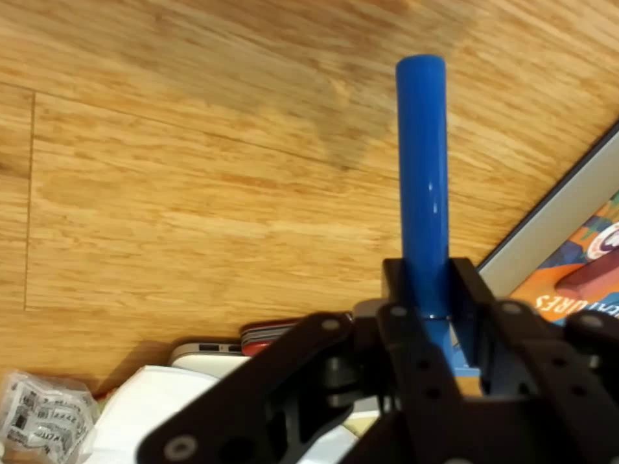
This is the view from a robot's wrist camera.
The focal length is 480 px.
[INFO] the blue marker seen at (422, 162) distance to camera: 15.6 centimetres
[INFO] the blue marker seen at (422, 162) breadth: 1.6 centimetres
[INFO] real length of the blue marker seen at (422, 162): 8.7 centimetres
